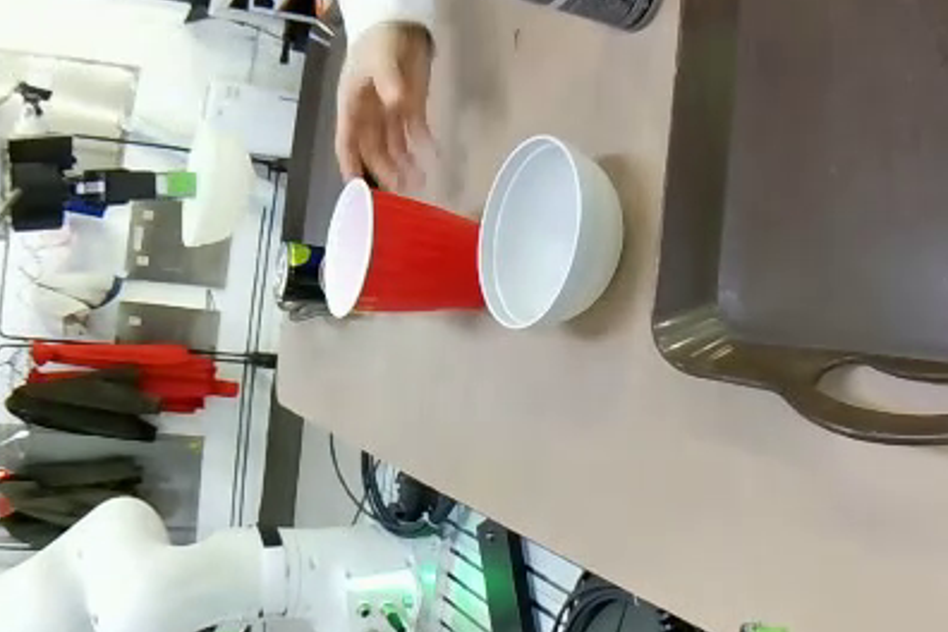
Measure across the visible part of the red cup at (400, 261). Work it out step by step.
True size ≈ 7.8 cm
Endpoints: (396, 194), (403, 309)
Size in pixels = √((403 - 396)² + (309 - 194)²) = 115 px
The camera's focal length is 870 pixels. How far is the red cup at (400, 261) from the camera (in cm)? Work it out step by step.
Distance = focal length · true size / size in pixels = 870 · 7.8 / 115 = 59.0 cm
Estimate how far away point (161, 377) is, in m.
4.044
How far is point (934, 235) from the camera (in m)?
0.299
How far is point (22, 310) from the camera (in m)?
3.832
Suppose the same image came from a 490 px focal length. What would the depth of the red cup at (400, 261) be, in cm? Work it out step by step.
Distance = focal length · true size / size in pixels = 490 · 7.8 / 115 = 33.2 cm
